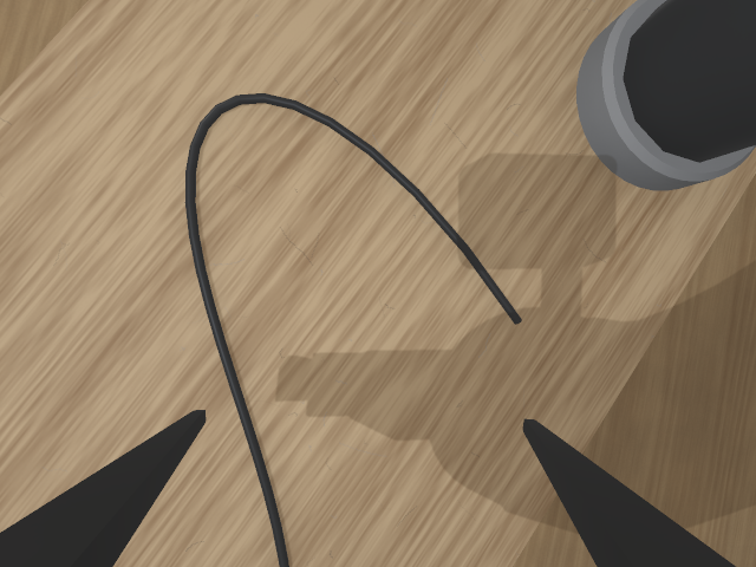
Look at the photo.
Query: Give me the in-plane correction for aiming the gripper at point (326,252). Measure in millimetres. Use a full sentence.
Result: The end effector points straight at point (326,252) after shifting 18 mm to the left and 38 mm up.
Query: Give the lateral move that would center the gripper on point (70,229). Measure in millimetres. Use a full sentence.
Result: The lateral move that lines the hand up with point (70,229) is 117 mm to the left.
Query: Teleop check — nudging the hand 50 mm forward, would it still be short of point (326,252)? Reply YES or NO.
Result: YES
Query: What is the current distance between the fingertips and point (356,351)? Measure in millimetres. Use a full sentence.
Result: The gap from the gripper tips to point (356,351) is around 57 mm.
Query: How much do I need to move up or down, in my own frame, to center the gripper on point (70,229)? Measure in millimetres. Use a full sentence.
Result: In the gripper's frame, point (70,229)'s up/down displacement from the approach line is 49 mm up.
